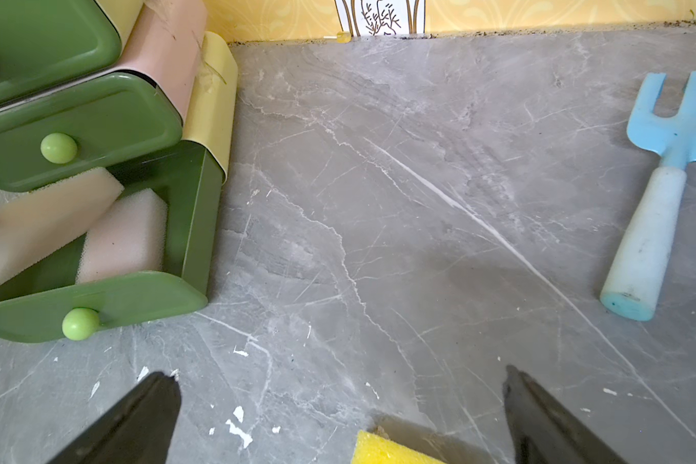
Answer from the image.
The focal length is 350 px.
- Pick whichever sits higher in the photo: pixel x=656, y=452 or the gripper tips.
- the gripper tips
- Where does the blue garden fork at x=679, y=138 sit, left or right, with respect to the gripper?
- right
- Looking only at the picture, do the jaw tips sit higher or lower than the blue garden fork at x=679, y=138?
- lower
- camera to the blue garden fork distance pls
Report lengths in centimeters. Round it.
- approximately 25 cm
